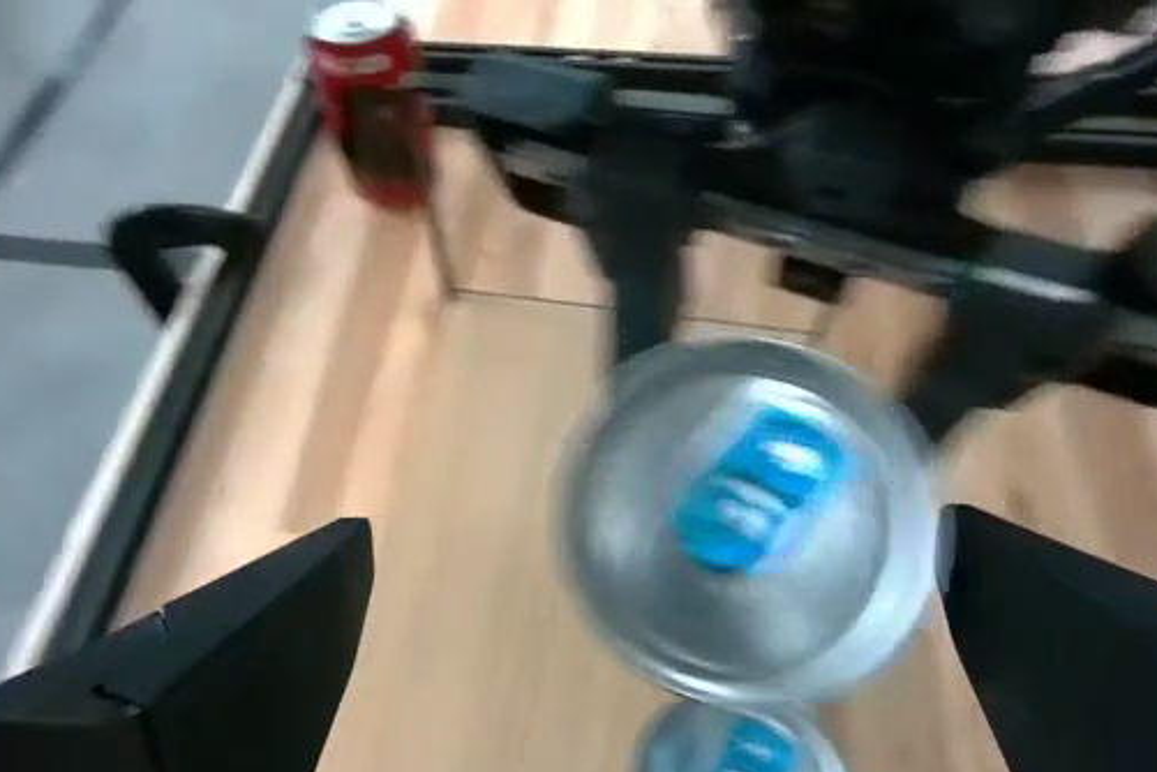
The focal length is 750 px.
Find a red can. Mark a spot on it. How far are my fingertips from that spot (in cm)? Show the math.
Where the fingertips would meet: pixel (635, 553), depth ≈ 11.0 cm
Red can: pixel (359, 38), depth ≈ 41.6 cm
Ahead = object depth - fingertip depth = 41.6 - 11.0 = 30.6 cm
Right of the fingertips ≈ -12.6 cm
Down from the fingertips ≈ -23.4 cm
Total distance = sqrt(ahead^2 + right^2 + down^2) = sqrt(30.6^2 + (-12.6)^2 + (-23.4)^2) = 40.5 cm
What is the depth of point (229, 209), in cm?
50.0
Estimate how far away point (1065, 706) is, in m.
0.079
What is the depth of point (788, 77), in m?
0.159
